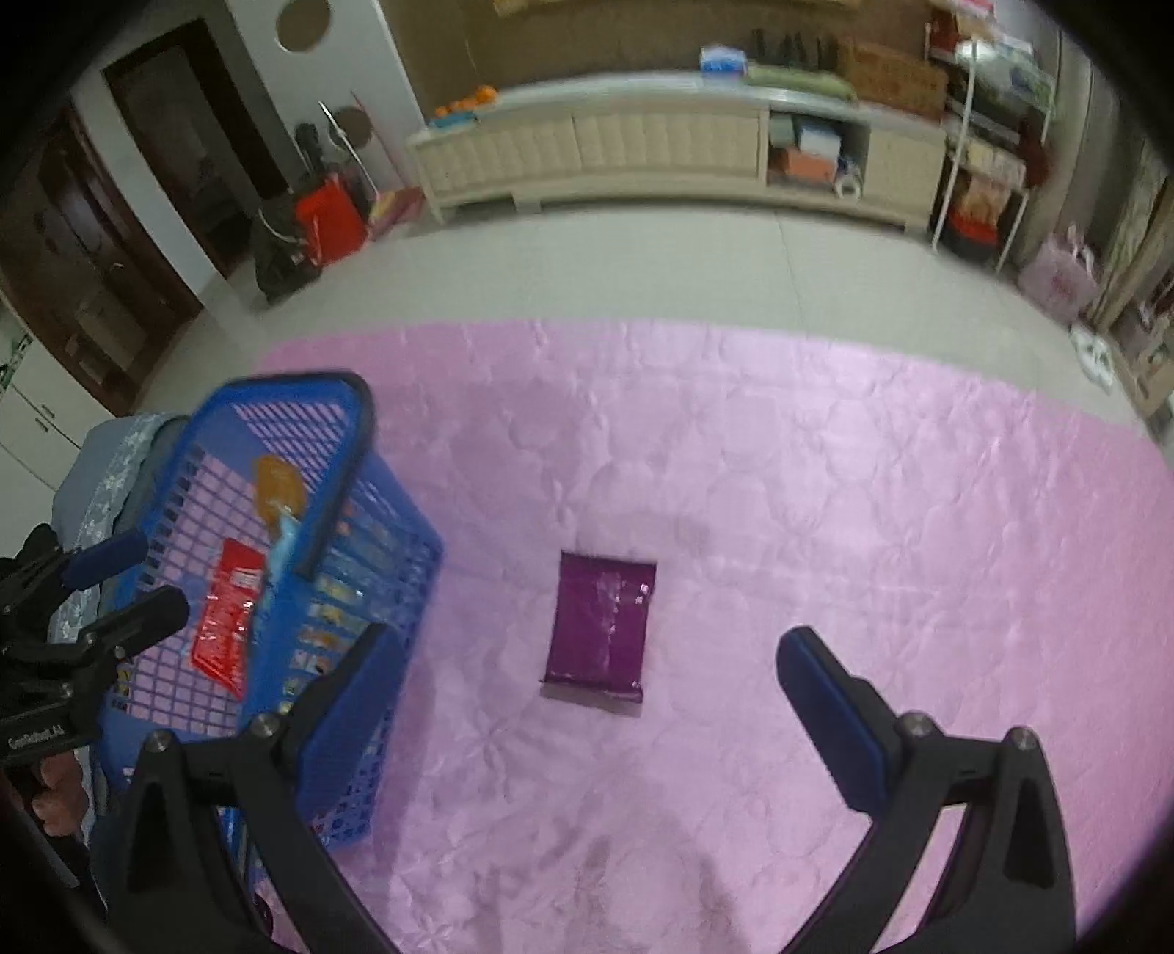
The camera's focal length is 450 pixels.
**Would the red packet at column 221, row 634 survive a crop that discards the left half of the image?**
no

**If the image were flipped so that left becomes right, which side of the purple packet at column 601, row 614 would the red packet at column 221, row 634 be on, left or right?**
right

